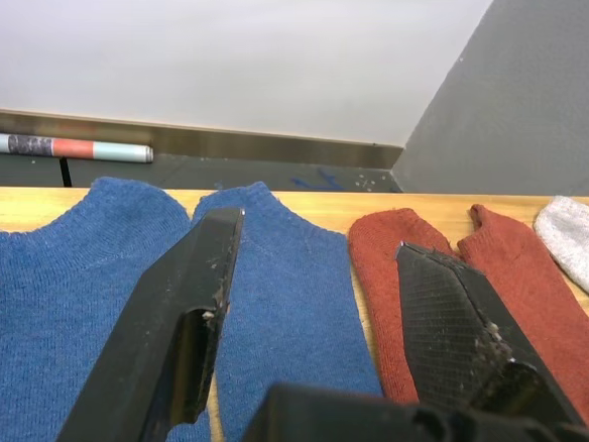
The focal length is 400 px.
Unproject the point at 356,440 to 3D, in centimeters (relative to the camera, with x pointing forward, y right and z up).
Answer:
(4.7, 0.7, -2.6)

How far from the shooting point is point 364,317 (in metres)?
0.232

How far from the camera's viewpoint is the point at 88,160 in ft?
3.445

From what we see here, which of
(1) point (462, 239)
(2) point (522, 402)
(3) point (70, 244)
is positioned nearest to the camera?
(2) point (522, 402)

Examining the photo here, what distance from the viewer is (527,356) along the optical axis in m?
0.063

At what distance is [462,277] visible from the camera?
0.079 m

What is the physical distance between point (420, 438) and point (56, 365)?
163mm

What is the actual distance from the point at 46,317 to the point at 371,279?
0.172 meters

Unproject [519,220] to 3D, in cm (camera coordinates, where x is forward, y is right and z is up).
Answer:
(32.0, 18.2, 0.0)

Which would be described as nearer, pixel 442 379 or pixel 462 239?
pixel 442 379

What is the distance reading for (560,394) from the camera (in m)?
0.061

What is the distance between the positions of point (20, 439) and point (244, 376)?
8.8 cm

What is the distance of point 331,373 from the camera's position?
0.666 ft

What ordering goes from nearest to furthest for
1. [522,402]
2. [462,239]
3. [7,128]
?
[522,402]
[462,239]
[7,128]

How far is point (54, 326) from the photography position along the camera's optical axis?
0.173 m

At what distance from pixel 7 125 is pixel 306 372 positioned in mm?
1021

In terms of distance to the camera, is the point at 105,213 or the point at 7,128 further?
the point at 7,128

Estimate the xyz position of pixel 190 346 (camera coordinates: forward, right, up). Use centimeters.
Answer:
(6.6, -1.7, -2.1)

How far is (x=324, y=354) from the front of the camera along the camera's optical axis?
0.685 feet

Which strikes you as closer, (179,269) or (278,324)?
(179,269)

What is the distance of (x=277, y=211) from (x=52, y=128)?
0.923 meters

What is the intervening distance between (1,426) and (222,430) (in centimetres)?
8.2

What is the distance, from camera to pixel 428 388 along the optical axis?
80 millimetres
